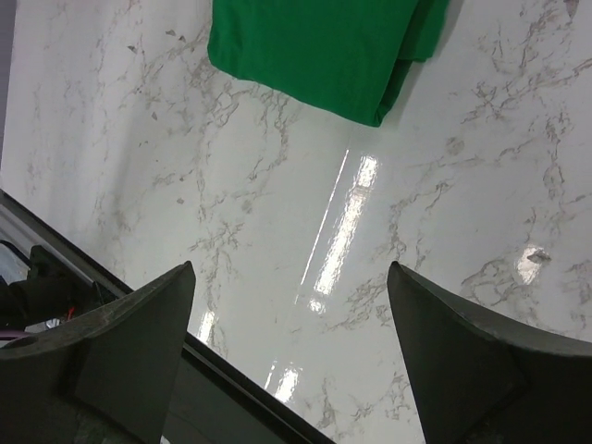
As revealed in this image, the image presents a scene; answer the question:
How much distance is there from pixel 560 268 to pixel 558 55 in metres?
0.138

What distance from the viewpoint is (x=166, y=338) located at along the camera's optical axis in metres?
0.117

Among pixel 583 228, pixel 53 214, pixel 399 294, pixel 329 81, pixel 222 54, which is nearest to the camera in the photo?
pixel 399 294

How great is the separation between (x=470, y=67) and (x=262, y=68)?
16.2cm

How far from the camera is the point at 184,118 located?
1.285 ft

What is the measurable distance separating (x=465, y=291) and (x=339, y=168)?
13.8 centimetres

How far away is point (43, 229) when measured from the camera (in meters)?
0.557

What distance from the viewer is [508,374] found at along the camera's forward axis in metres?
0.066

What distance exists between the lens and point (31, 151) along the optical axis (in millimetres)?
555

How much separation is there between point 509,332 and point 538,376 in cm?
2.2

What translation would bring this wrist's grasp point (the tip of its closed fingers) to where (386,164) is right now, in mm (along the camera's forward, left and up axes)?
(140, -75, 68)

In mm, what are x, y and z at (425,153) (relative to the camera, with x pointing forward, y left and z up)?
(273, -99, 53)

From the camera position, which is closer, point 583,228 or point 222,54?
point 583,228

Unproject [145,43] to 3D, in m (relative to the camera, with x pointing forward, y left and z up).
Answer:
(0.412, 0.171, 0.206)

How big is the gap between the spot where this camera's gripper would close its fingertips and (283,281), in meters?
0.200

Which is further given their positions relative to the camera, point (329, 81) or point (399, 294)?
point (329, 81)

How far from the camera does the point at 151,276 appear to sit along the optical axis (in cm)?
44.0

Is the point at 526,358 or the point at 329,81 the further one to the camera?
the point at 329,81

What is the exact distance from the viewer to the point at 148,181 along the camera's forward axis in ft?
1.407

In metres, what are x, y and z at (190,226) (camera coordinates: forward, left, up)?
(0.401, 0.116, -0.004)

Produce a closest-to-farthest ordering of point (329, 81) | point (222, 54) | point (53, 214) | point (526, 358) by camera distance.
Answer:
point (526, 358), point (329, 81), point (222, 54), point (53, 214)

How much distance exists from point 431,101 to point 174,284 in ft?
0.760

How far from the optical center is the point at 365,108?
265mm

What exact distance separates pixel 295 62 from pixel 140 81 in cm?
23.0

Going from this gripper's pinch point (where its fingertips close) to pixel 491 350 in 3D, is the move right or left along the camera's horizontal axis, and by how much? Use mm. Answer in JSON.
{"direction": "right", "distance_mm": 41}

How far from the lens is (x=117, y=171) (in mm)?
455

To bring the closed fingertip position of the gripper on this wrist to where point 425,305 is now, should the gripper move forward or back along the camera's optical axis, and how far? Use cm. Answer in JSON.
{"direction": "back", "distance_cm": 4.2}
